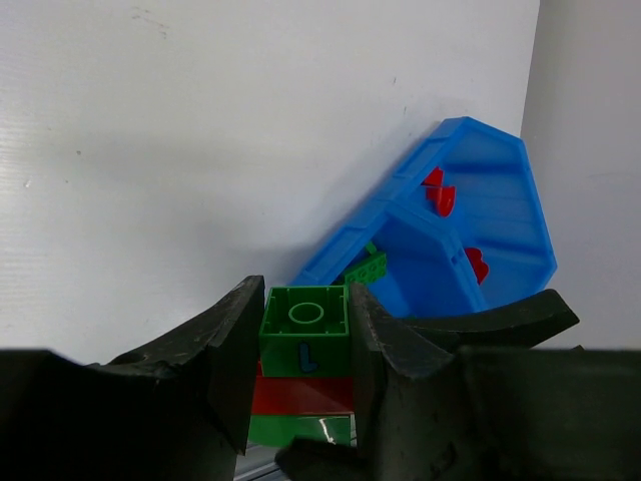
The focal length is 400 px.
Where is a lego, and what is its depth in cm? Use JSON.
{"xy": [276, 395], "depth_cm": 14.3}
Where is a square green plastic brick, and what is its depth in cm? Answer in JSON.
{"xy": [305, 328], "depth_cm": 13.8}
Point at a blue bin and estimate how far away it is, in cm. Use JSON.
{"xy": [497, 219], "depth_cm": 52.2}
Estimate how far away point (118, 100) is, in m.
0.293
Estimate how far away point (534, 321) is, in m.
0.179
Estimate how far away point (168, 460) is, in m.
0.064
